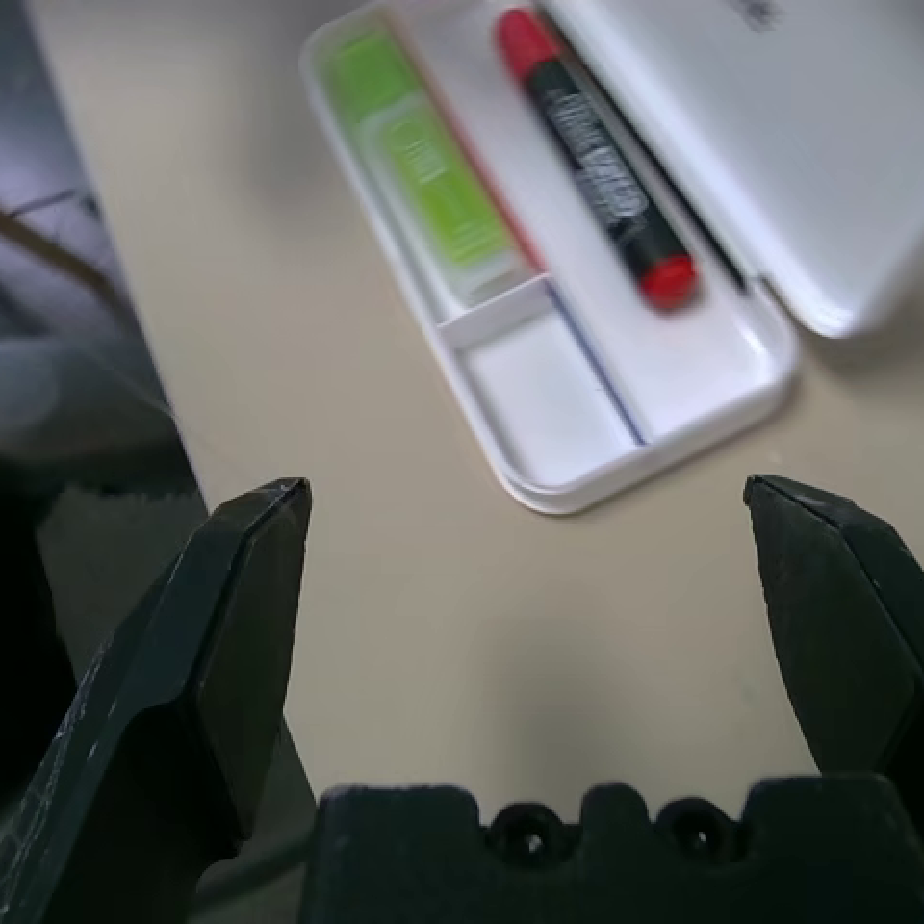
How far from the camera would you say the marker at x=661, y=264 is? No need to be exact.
21 cm
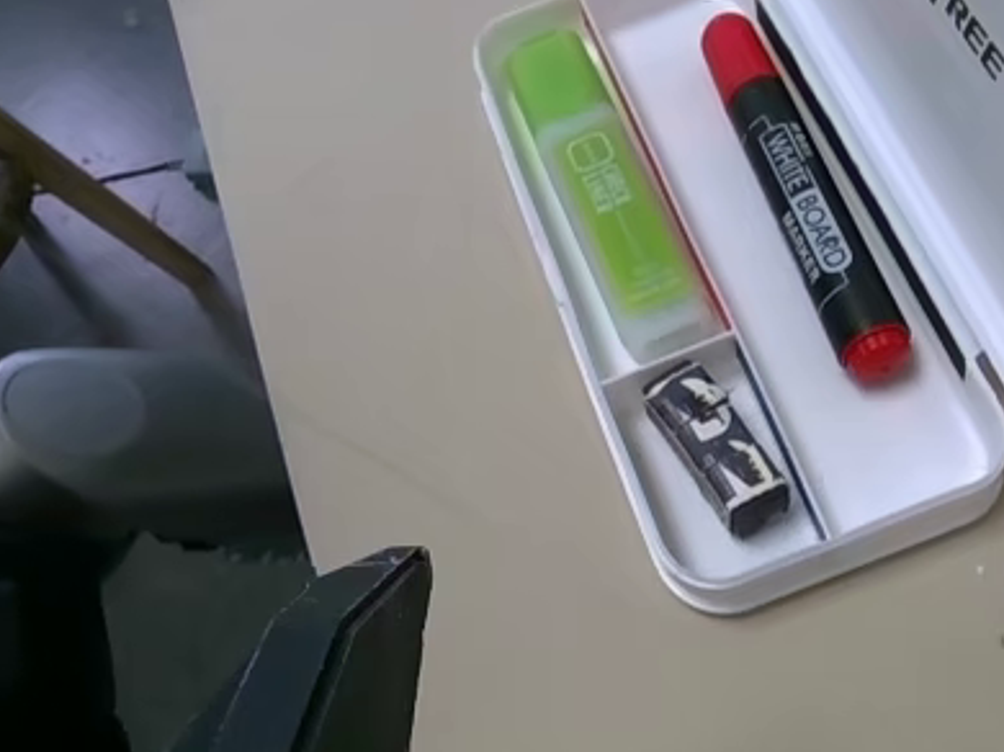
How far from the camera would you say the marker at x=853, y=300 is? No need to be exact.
24 cm
